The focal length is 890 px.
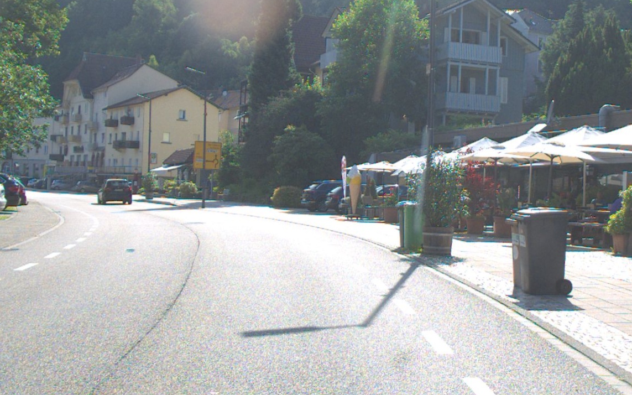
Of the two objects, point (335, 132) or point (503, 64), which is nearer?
point (335, 132)

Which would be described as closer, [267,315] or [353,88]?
[267,315]

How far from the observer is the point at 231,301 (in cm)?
1067

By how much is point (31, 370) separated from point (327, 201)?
129 feet

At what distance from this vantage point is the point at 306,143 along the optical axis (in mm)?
55876

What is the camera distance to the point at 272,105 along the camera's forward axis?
60.3 m

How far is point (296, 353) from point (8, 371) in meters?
2.22

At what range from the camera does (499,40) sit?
60.5m

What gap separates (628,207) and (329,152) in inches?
1539

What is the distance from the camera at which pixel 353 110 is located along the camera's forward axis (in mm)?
57105

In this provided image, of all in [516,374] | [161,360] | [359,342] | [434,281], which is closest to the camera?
[516,374]

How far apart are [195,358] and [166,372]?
1.67 ft

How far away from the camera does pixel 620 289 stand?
38.3 feet

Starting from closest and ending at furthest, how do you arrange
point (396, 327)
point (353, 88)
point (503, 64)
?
1. point (396, 327)
2. point (353, 88)
3. point (503, 64)

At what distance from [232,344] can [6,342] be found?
6.50 ft

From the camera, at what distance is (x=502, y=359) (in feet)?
23.8

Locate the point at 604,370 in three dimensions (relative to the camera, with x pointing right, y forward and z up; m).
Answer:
(2.26, 6.92, -1.29)

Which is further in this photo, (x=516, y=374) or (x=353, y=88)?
(x=353, y=88)

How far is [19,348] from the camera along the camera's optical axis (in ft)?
25.7

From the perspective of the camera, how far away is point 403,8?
5734cm

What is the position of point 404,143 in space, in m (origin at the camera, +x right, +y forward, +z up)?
(5.14, 51.43, 3.02)

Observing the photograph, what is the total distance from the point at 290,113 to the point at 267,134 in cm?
205

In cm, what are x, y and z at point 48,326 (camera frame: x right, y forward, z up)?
(-258, 891, -118)
